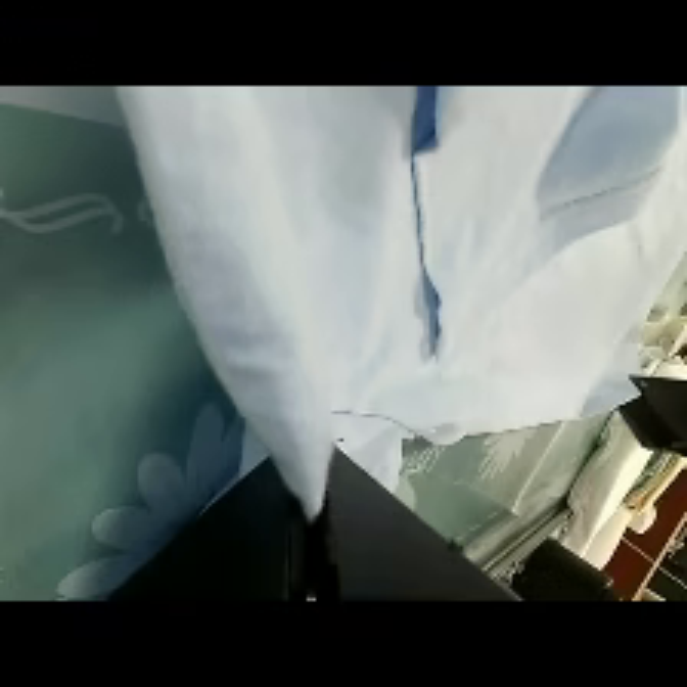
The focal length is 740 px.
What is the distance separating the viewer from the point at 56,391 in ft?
0.562

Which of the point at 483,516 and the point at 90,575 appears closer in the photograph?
the point at 90,575

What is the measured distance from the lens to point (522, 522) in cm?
71.1

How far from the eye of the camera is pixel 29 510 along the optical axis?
0.598 ft

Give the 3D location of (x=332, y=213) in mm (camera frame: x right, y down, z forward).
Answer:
(4, -42, 217)

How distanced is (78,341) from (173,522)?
0.086 m

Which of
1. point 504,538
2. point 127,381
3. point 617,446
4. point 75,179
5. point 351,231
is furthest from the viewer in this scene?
point 617,446

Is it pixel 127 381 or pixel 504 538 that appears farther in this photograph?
pixel 504 538

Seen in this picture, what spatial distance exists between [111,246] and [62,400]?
0.128 ft

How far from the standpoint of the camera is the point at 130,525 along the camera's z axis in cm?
21.7

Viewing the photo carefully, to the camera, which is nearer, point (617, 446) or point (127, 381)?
point (127, 381)

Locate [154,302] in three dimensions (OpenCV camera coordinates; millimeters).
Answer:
(-41, -13, 182)

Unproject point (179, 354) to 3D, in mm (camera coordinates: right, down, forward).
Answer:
(-38, 0, 198)

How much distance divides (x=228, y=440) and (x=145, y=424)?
4.0 cm

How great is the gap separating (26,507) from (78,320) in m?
0.051

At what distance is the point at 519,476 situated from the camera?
594mm

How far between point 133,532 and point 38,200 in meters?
0.112

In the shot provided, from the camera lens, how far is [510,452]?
1.738ft

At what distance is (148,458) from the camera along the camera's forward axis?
0.208 metres

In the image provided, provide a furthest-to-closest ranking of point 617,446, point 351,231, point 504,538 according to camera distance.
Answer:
point 617,446 → point 504,538 → point 351,231

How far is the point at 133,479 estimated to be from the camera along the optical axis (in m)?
0.208

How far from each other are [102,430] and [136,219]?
5.7 cm

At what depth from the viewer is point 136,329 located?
0.596 ft
